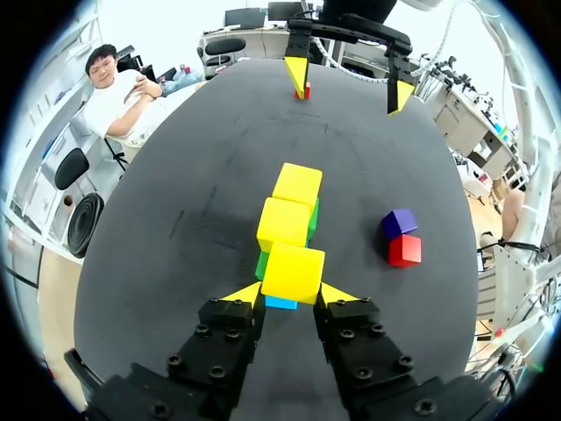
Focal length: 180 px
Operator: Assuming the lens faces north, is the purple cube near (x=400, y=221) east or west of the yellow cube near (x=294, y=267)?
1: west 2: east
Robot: 2
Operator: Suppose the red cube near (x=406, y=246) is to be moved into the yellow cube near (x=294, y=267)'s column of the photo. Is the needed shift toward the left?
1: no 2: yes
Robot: 2
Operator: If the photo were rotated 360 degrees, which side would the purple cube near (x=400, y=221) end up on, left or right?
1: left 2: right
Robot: 2
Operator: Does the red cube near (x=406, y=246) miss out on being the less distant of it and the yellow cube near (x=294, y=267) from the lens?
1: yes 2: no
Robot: 1
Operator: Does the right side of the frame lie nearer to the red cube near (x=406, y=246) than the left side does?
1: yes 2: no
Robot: 1
